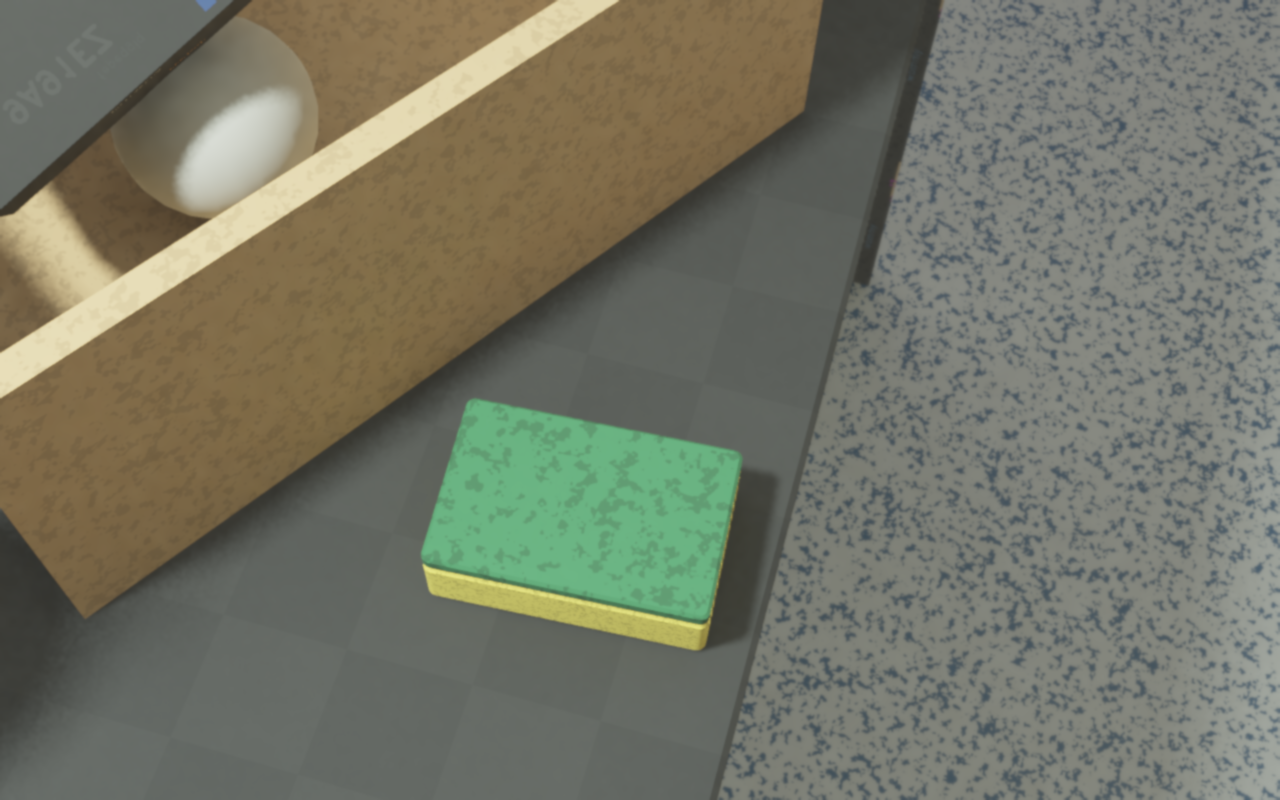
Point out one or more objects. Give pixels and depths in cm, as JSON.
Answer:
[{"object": "ball", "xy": [221, 123], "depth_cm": 50.7}]

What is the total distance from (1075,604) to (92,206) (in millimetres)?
1108

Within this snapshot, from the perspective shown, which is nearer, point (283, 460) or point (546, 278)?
point (283, 460)

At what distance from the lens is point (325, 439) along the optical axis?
51.6 cm

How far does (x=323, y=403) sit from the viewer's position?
1.638 feet

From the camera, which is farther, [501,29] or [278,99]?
[501,29]

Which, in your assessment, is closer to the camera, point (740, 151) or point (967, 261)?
point (740, 151)

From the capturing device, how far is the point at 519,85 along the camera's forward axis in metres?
0.45

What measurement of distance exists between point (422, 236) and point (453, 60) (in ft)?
0.47

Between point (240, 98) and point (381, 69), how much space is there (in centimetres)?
9.2

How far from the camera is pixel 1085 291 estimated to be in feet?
5.36

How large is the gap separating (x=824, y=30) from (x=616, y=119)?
14.1 centimetres

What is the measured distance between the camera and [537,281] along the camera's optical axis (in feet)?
1.77

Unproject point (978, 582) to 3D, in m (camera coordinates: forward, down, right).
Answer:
(1.479, 0.165, 0.306)

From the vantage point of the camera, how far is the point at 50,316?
1.767ft

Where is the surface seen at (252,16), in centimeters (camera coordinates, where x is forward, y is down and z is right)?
(60.2, -14.1, -14.3)

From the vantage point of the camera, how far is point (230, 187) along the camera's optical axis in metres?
0.52

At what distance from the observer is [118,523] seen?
0.47m
